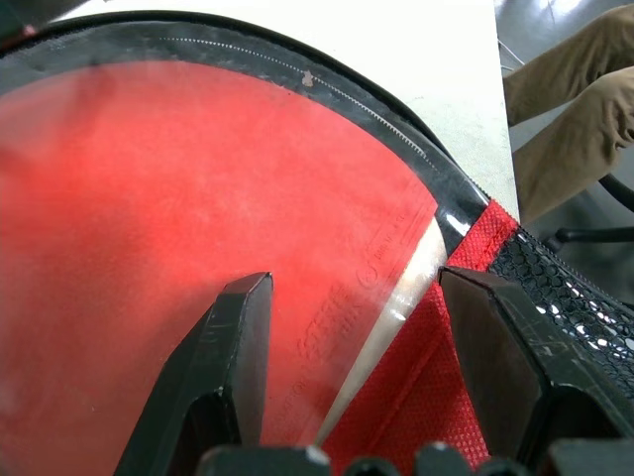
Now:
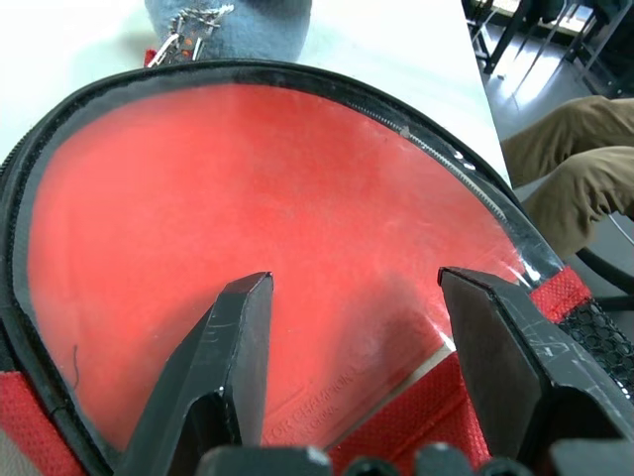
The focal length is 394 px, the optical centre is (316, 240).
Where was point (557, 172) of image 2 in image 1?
[584, 94]
